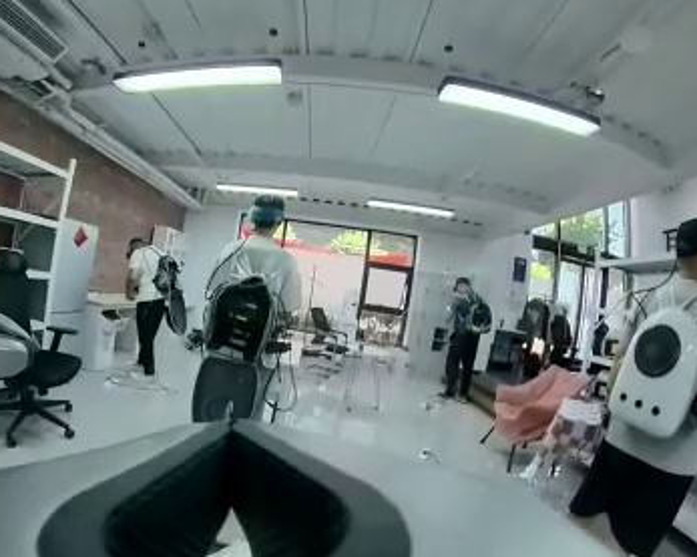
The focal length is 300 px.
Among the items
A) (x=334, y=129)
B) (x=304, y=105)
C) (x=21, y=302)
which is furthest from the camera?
(x=334, y=129)

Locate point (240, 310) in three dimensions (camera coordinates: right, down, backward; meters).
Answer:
(-0.491, 0.154, -1.336)

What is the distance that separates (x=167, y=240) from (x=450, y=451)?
4.346 metres

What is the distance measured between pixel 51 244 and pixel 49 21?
67.00 inches

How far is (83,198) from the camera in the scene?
2310mm

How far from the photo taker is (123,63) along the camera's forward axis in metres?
1.604

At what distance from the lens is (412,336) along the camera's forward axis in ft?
17.507

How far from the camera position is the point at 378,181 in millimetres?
3756

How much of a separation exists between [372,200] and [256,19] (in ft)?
9.145

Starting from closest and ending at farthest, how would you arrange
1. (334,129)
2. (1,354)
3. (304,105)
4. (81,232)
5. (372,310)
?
(1,354), (81,232), (304,105), (334,129), (372,310)

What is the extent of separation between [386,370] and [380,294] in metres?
1.319

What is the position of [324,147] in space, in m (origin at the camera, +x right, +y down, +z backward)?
(-0.210, -1.458, -3.290)

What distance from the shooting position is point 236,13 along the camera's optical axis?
55.05 inches

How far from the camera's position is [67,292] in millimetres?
1750

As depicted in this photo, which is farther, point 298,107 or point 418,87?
point 298,107

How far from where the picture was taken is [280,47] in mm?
1749

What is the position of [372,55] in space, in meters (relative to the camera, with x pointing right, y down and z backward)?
(0.259, -1.490, -1.862)

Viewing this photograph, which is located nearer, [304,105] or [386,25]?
[386,25]

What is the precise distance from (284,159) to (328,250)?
1.709m

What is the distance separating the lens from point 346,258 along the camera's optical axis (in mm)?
4908

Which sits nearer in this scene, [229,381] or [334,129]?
[229,381]

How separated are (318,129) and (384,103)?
76.7 centimetres

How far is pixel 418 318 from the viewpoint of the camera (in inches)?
210.24
